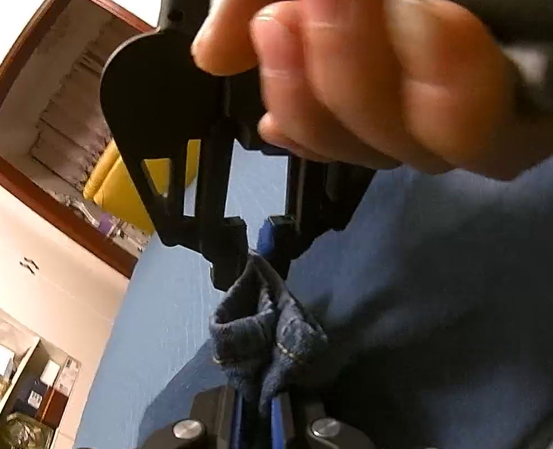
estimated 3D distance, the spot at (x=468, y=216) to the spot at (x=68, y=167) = 415.7 cm
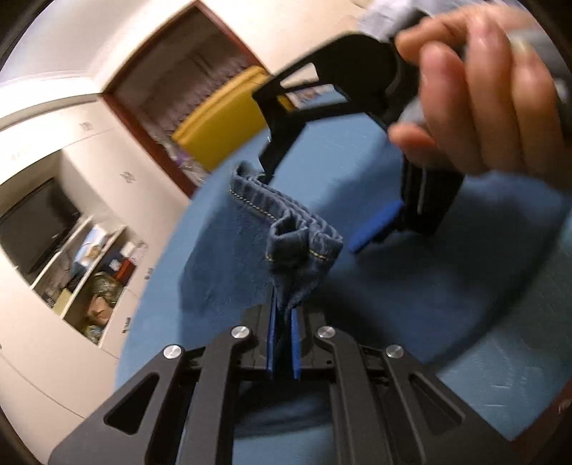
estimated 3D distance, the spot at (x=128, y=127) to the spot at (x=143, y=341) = 261.3 cm
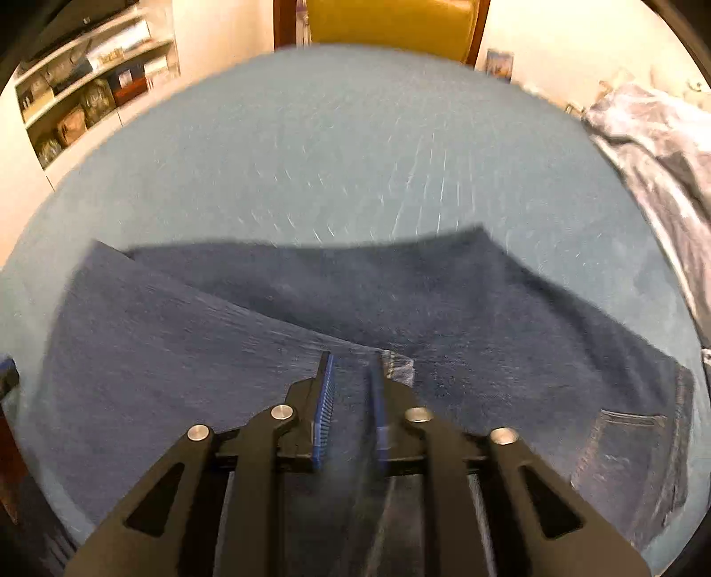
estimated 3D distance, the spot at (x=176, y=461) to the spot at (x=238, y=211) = 19.5 cm
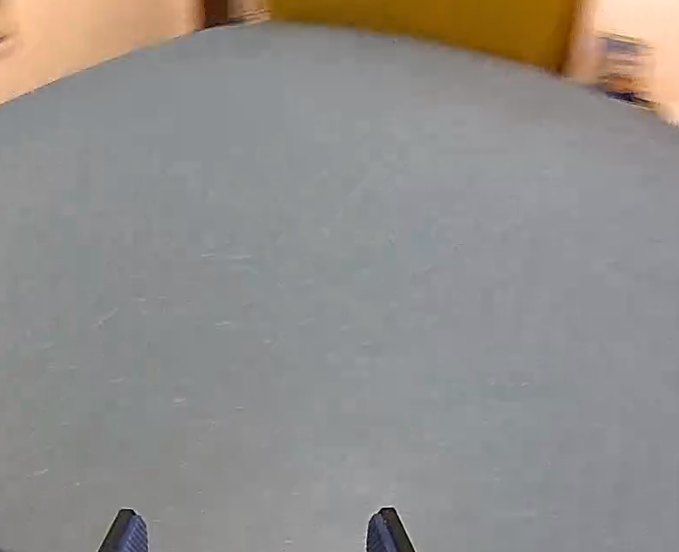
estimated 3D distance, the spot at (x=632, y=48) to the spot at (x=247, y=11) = 179.4 cm
